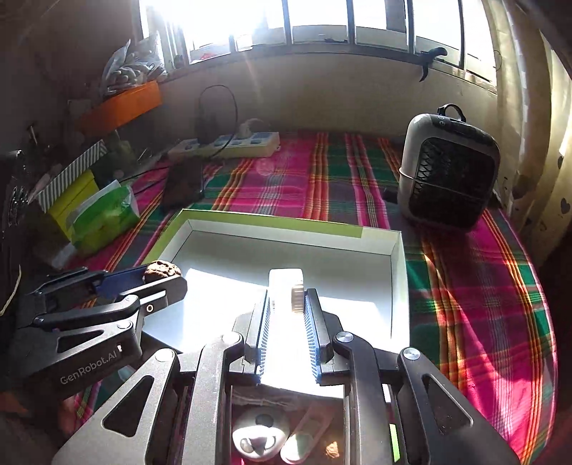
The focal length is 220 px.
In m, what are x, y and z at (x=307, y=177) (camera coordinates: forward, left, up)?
(0.328, -0.035, 0.095)

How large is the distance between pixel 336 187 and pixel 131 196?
1.047 feet

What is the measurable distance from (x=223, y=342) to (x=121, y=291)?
0.371 feet

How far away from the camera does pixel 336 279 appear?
19.8cm

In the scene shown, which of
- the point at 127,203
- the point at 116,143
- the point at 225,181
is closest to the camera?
the point at 127,203

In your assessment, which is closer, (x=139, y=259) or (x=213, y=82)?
(x=139, y=259)

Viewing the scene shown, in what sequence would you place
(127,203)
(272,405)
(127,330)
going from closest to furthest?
(127,330) < (272,405) < (127,203)

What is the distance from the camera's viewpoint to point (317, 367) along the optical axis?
67 mm

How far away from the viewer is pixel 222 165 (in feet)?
1.274

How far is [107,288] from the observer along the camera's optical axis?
118 millimetres

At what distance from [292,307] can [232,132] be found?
0.535 m

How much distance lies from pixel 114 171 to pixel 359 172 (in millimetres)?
592

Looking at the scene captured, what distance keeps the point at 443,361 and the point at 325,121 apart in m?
0.512

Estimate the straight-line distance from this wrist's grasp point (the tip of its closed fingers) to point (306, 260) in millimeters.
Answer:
91

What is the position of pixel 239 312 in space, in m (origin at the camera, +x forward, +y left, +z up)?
(0.185, 0.040, -0.065)

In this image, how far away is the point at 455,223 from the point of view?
0.660ft

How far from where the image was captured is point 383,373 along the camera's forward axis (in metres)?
0.061

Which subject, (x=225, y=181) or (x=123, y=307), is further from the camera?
(x=225, y=181)

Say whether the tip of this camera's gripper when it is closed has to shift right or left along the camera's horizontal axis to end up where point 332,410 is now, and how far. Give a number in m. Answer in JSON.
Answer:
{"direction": "right", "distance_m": 0.030}

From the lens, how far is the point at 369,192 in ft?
0.954

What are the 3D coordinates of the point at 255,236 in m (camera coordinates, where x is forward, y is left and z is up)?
(0.240, 0.031, 0.004)

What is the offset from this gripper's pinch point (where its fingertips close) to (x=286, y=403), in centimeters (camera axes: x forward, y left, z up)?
(-0.9, 0.0, -7.5)

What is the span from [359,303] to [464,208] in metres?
0.164

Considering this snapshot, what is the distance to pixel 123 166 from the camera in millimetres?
439

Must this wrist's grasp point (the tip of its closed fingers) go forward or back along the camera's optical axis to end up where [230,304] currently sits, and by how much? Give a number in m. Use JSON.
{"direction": "forward", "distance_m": 0.062}

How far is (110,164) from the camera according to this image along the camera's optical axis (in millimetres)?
429
